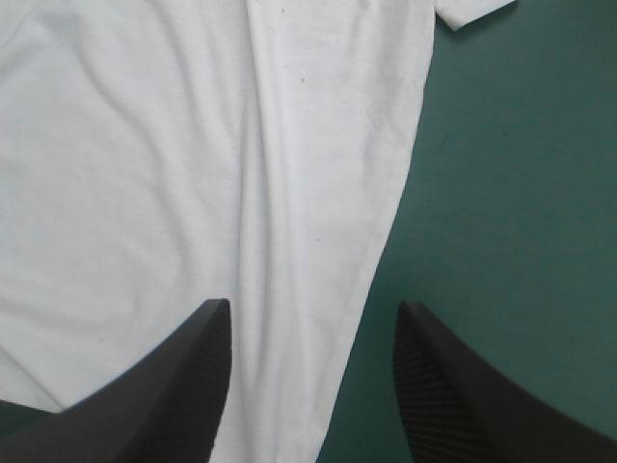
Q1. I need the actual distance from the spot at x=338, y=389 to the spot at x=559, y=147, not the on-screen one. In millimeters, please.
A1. around 201 mm

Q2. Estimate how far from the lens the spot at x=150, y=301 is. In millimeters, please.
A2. around 312 mm

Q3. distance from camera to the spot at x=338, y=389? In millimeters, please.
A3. around 288 mm

